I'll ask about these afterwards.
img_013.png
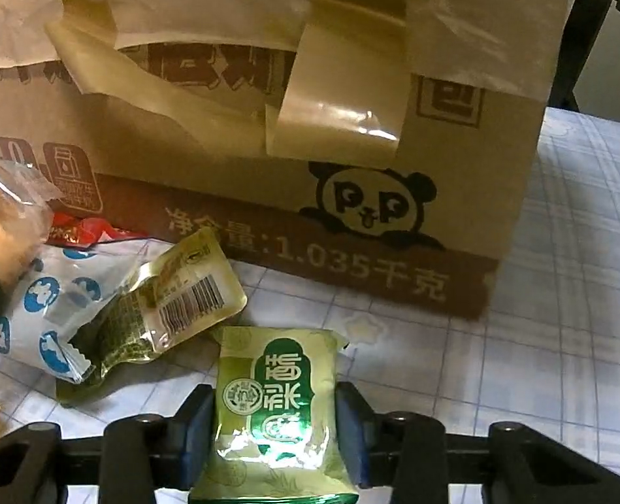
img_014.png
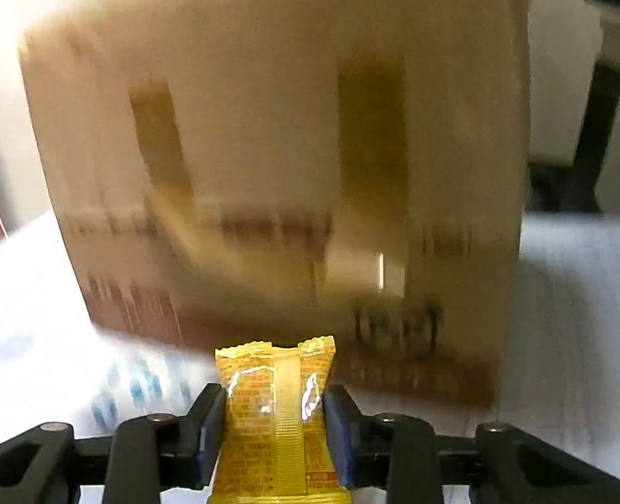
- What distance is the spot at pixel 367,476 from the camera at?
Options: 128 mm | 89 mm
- 89 mm
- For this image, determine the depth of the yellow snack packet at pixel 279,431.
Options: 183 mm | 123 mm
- 123 mm
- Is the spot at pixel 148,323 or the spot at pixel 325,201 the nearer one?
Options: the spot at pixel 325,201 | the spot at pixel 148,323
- the spot at pixel 325,201
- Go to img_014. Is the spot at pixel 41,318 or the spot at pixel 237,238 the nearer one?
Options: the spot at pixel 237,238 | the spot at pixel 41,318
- the spot at pixel 237,238
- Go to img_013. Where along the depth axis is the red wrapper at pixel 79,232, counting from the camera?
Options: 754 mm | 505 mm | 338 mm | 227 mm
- 227 mm
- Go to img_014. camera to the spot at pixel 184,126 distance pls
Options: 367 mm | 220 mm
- 220 mm
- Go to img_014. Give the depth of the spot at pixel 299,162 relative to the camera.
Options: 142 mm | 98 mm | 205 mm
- 205 mm
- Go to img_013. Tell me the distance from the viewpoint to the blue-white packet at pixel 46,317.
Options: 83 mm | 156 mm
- 156 mm
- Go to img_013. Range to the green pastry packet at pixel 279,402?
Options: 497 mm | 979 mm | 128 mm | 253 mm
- 128 mm
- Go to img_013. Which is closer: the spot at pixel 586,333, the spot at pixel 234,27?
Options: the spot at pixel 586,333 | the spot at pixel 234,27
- the spot at pixel 234,27
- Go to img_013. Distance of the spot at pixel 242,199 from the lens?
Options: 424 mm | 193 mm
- 193 mm
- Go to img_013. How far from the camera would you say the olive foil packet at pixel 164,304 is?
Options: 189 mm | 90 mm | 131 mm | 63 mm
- 189 mm
